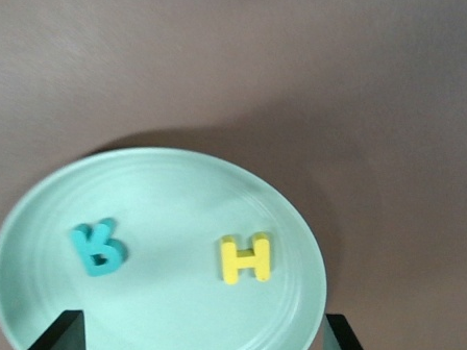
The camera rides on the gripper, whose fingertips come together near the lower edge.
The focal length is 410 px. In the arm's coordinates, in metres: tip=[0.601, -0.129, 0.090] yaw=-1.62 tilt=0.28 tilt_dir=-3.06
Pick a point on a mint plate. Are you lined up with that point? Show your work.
Mint plate: pixel (175, 345)
Going straight down, the gripper lands at: (207, 229)
Offset right in the image: about -0.026 m
Offset up in the image: about -0.092 m
Image right, in the arm's axes = (cos(yaw), sin(yaw)) = (cos(-1.62), sin(-1.62)) = (-0.049, -0.999)
Image up, in the arm's axes = (-sin(yaw), cos(yaw)) = (0.999, -0.049)
Move = offset right * image right + offset up * image up = -0.026 * (-0.049, -0.999) + (-0.092) * (0.999, -0.049) = (-0.091, 0.030) m
New position = tip + move = (0.601, -0.129) + (-0.091, 0.030) = (0.510, -0.099) m
Distance to move = sqrt((-0.091)^2 + 0.030^2) = 0.096 m
Lined up (within 0.02 m)? 0.096 >= 0.02, so no
